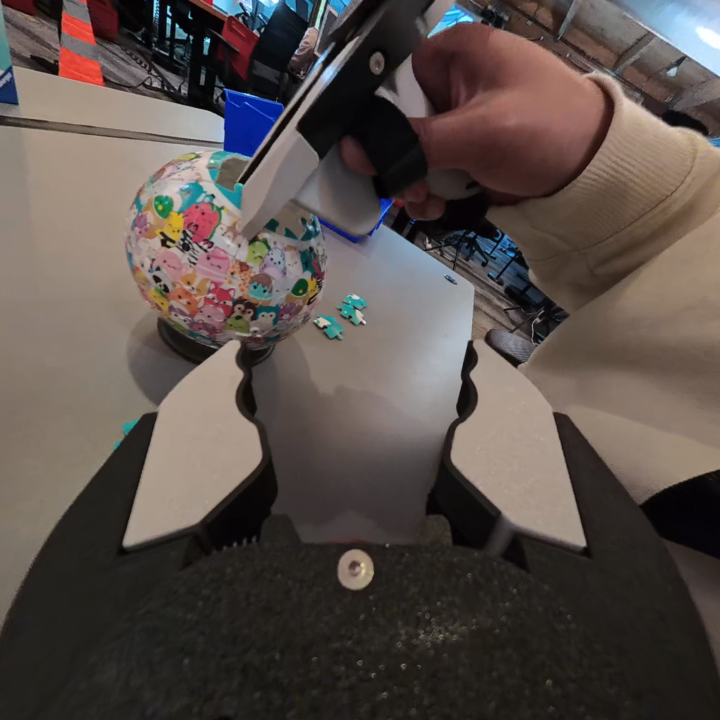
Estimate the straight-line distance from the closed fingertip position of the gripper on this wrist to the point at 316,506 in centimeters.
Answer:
11.8

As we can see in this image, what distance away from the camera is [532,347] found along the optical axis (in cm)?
52.2

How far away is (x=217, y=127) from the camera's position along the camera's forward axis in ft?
2.153

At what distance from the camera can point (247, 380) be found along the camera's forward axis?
0.098 metres

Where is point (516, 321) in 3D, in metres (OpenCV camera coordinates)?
(1.593, -0.394, 3.067)

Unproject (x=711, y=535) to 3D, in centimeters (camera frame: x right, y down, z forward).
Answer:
(15.7, 7.8, 13.5)

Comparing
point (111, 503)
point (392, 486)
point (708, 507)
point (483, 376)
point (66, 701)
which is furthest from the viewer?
point (392, 486)

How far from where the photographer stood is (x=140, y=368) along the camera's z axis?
0.664 feet

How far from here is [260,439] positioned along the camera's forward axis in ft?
0.253

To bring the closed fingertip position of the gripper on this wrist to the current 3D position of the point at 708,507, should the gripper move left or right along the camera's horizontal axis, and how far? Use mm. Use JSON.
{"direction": "right", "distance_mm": 159}

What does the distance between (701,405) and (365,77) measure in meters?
0.214

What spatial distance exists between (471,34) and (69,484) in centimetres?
28.5

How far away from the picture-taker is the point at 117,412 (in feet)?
0.582

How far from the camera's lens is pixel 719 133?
175.83 inches

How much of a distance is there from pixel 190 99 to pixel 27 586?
391.5 cm

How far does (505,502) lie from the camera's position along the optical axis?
0.063 metres

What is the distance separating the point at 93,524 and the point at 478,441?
84 millimetres

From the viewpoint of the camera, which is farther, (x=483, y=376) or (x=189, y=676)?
(x=483, y=376)

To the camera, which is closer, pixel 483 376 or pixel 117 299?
pixel 483 376

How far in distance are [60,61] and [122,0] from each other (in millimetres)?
3672

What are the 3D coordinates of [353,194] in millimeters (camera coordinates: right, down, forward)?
(-3, -83, 151)

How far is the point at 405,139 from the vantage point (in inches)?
5.12

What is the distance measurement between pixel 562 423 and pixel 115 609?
10.2 centimetres

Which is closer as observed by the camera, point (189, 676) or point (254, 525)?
point (189, 676)

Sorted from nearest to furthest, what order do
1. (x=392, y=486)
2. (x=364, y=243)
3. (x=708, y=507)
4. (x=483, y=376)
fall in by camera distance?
(x=483, y=376), (x=708, y=507), (x=392, y=486), (x=364, y=243)

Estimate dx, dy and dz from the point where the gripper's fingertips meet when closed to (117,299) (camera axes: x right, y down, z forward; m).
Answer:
(-0.185, -0.037, 0.089)

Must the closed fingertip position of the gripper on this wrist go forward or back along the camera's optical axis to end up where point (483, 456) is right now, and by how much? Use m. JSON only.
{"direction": "back", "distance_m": 0.071}
